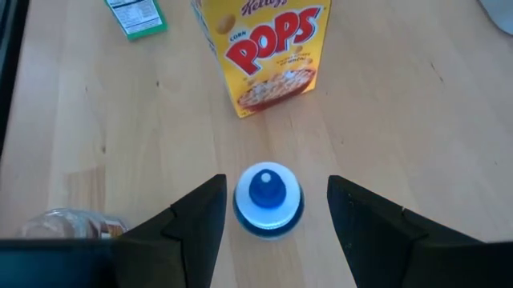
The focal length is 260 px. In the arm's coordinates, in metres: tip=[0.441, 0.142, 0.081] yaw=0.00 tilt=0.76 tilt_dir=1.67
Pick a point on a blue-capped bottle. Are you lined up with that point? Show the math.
Blue-capped bottle: pixel (268, 198)
Where the gripper would land, going straight down: (280, 186)
Gap right in the picture ~ -0.005 m
Gap up in the picture ~ -0.006 m
Picture right, in the arm's axes = (cos(yaw), sin(yaw)) = (cos(0.00), sin(0.00)) = (1.000, 0.000)
Picture up, in the arm's axes = (-sin(yaw), cos(yaw)) = (0.000, 1.000)
Move = gap right * picture right + gap up * picture up = -0.005 * (1.000, 0.000) + (-0.006) * (0.000, 1.000) = (-0.005, -0.006) m
Target = tip + move = (0.441, 0.142) + (-0.005, -0.006) = (0.436, 0.136) m
Distance to move = sqrt((-0.005)**2 + (-0.006)**2) = 0.008 m
Lined up (within 0.02 m)? 0.008 < 0.02, so yes
